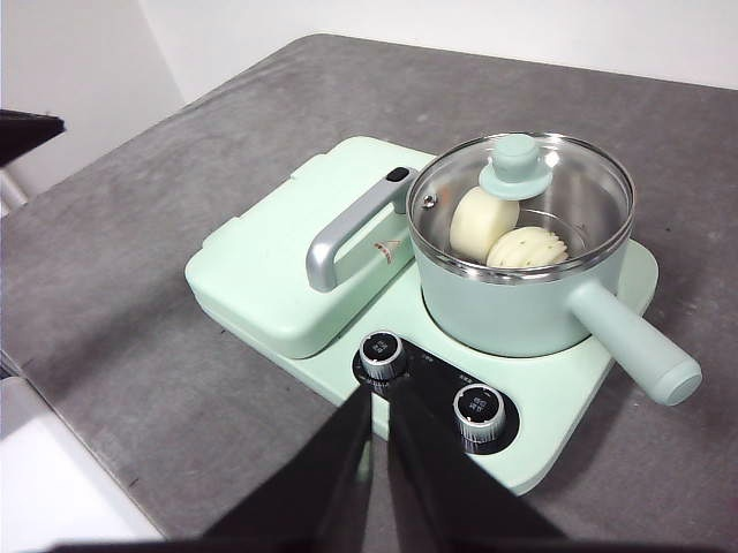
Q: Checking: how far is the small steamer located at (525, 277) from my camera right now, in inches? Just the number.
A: 12.8
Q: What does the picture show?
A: A pale green two-part cooking appliance sits on a dark grey surface, with a glass-lidded pot holding two bun-like items.
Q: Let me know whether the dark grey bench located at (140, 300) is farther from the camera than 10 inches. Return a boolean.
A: true
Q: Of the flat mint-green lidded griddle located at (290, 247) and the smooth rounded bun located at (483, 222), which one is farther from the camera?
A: flat mint-green lidded griddle
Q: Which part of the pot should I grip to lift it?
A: Handle
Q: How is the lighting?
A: Bright and fairly even
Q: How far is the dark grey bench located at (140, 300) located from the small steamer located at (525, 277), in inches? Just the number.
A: 17.5
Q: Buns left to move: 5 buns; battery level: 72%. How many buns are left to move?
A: There are 5 buns left to move.
